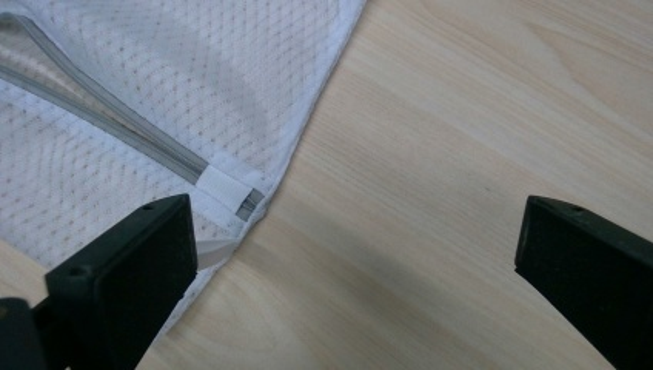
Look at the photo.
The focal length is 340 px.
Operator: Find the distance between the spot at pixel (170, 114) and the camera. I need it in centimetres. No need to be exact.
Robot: Around 17 cm
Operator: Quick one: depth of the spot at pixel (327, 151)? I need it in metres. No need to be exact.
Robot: Around 0.16 m
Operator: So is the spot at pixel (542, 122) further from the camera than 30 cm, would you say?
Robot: No
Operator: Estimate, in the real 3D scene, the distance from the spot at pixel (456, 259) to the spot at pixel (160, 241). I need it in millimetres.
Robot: Around 126 mm
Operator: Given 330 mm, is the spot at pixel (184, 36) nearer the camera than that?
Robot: Yes
